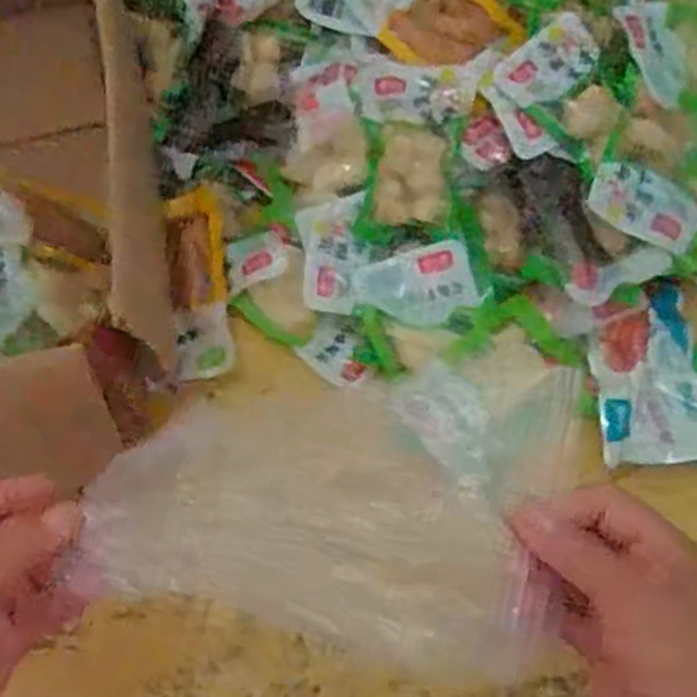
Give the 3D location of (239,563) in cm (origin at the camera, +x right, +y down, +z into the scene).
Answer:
(-7.3, 14.4, 57.7)

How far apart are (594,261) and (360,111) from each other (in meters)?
0.193

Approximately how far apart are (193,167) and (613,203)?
29.0 centimetres

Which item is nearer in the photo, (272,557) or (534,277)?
(272,557)

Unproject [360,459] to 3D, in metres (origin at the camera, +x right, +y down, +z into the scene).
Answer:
(0.008, 0.077, 0.604)

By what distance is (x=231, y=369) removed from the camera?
617 mm

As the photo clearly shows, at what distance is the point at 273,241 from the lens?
63.6 centimetres

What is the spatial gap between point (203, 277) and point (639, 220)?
0.299 m

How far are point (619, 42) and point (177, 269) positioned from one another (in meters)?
0.342

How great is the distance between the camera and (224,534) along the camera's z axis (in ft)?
1.917

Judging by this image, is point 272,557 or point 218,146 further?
point 218,146

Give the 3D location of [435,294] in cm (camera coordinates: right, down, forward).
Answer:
(6.0, -3.7, 61.8)

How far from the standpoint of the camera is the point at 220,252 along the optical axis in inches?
24.94

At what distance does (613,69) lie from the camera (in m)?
0.624

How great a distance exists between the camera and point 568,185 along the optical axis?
62.0 centimetres

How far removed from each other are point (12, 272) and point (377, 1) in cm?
30.8

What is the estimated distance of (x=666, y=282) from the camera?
632 millimetres

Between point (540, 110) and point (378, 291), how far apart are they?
0.163 meters

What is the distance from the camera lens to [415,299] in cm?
61.9

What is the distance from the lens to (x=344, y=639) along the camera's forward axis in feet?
1.839
